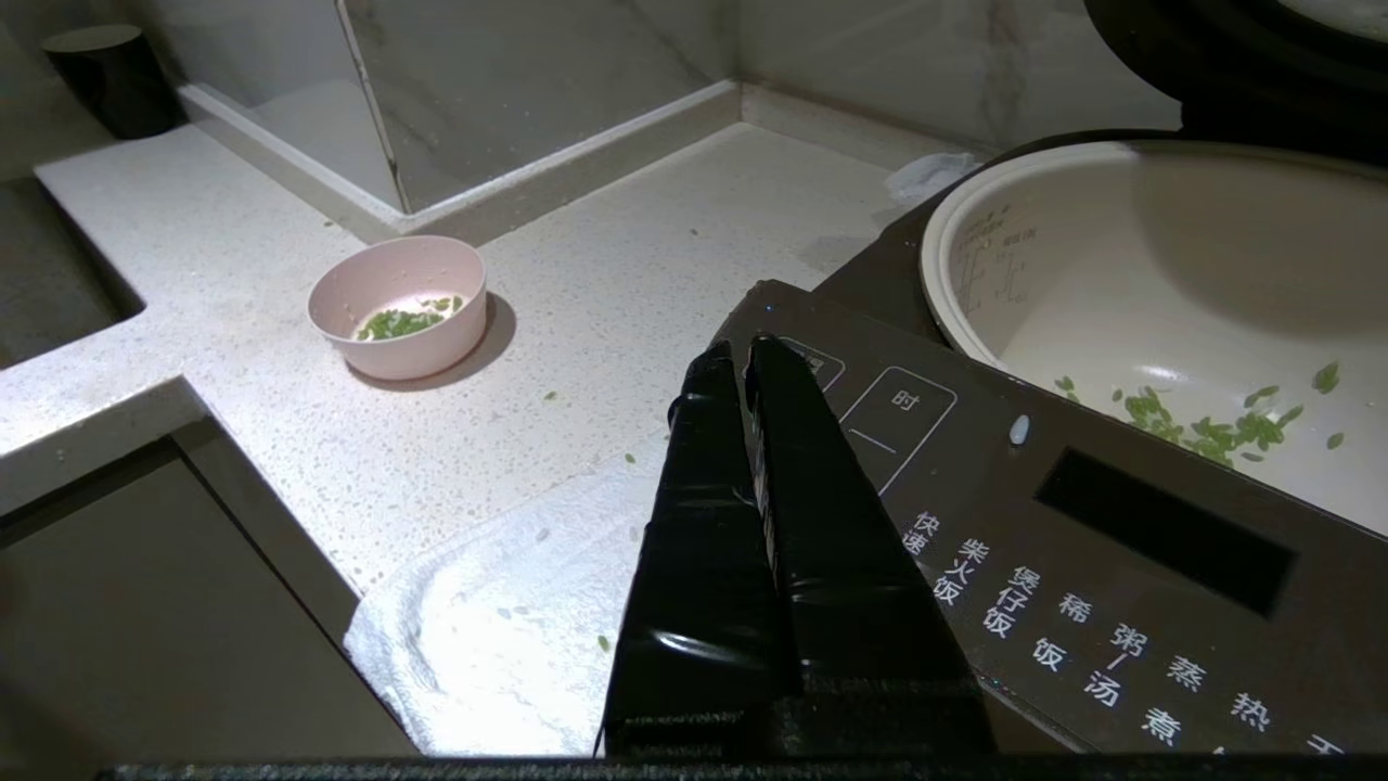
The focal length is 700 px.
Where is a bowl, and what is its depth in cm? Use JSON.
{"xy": [416, 274], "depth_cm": 52.0}
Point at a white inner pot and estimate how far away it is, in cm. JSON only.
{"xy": [1149, 264], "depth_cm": 34.3}
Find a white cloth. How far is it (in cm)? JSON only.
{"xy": [474, 649], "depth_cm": 32.4}
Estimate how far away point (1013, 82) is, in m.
0.576
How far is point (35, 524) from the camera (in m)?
0.470
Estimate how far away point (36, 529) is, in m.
0.473
